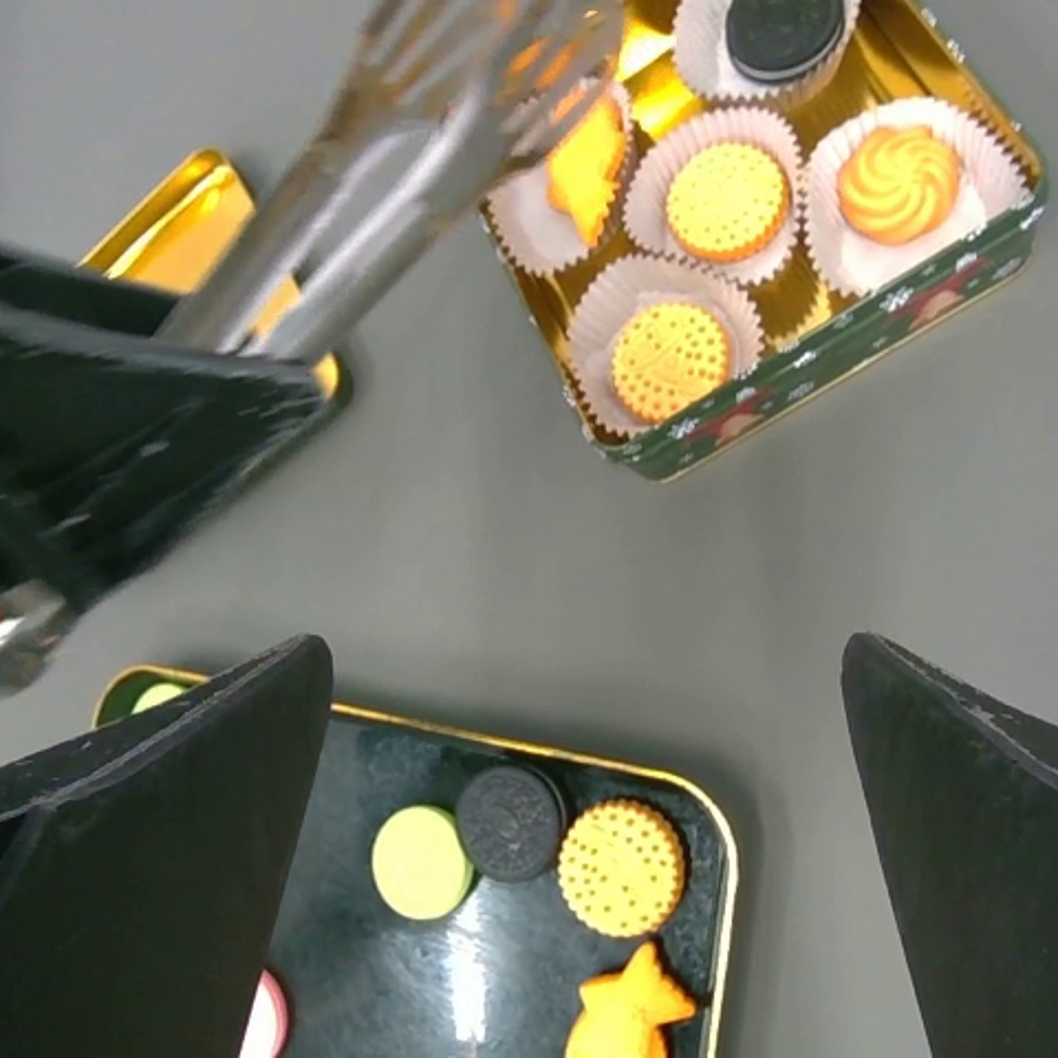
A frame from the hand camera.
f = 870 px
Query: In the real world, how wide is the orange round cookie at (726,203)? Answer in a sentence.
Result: To grasp the orange round cookie at (726,203), the gripper must open about 4.7cm.
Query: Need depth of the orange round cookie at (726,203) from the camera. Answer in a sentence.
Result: From where the picture was taken, the orange round cookie at (726,203) is about 33.6cm away.
